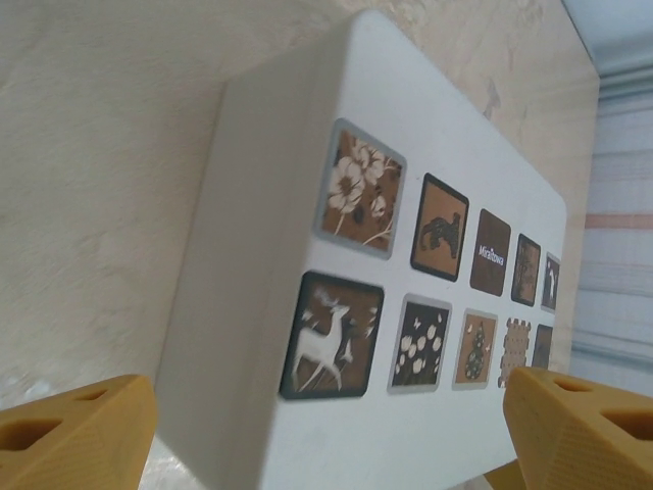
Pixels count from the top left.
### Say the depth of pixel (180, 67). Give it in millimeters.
About 173 mm.

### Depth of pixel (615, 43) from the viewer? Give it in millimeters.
About 700 mm.

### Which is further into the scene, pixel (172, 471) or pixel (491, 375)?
Pixel (491, 375).

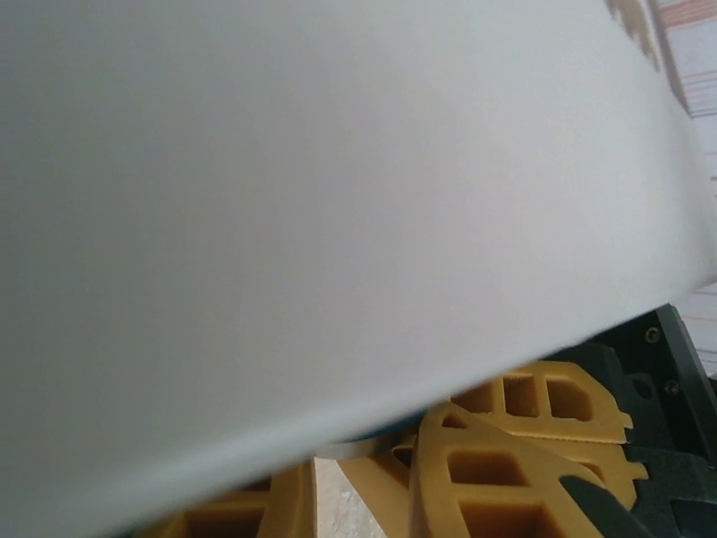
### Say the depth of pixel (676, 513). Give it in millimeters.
About 92 mm.

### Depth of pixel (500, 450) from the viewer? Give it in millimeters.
About 71 mm.

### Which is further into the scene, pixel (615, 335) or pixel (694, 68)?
Pixel (694, 68).

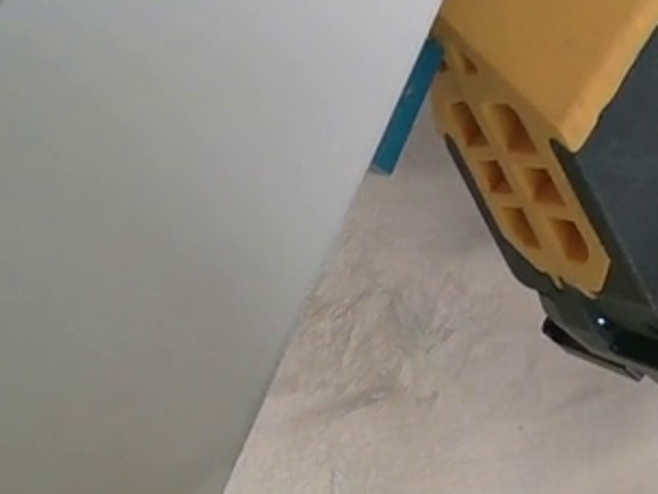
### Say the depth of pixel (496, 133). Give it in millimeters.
About 150 mm.

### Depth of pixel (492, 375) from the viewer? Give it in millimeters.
About 259 mm.

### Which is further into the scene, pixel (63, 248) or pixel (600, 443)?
Pixel (600, 443).

